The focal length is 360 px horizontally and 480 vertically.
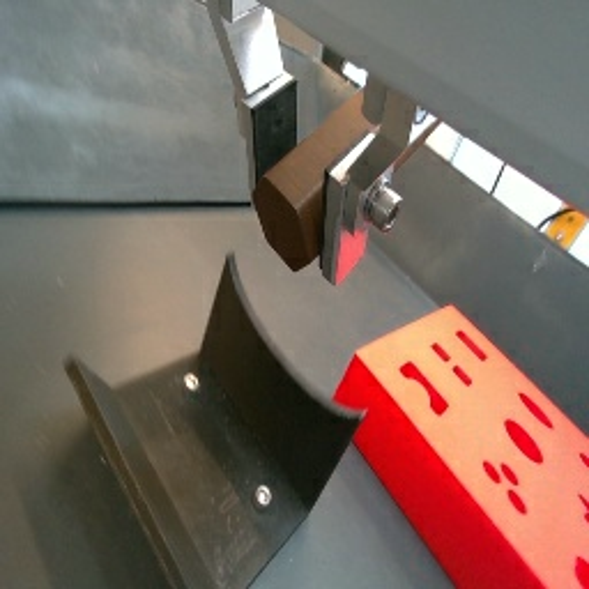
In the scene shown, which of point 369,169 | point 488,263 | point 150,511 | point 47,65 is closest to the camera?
point 369,169

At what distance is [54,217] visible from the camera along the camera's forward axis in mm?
310

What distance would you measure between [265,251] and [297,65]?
1.077 feet

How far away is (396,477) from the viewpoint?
271mm

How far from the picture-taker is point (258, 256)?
1.398 ft

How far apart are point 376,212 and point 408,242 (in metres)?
0.519

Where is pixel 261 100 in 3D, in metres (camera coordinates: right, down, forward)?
(-0.010, -0.052, 0.127)

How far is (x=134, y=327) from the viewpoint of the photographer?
0.271 m

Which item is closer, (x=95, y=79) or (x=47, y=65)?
(x=47, y=65)

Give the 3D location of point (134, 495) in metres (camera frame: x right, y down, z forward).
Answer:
(-0.068, 0.067, 0.159)

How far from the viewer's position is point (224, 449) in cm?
22.9

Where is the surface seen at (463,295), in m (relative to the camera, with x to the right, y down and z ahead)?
(0.271, 0.001, 0.552)

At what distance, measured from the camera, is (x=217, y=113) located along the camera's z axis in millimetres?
472

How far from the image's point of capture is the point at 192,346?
0.939 ft

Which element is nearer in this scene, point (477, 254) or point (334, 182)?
point (334, 182)

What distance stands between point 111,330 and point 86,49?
0.754 feet

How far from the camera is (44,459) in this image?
187 millimetres

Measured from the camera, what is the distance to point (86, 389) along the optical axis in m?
0.180

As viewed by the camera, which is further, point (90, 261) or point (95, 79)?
point (95, 79)

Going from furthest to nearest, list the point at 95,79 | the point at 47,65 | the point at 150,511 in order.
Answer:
the point at 95,79 → the point at 47,65 → the point at 150,511

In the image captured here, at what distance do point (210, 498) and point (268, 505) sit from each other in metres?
0.036

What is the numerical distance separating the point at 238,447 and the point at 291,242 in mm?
140

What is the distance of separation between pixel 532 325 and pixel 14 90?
633 mm
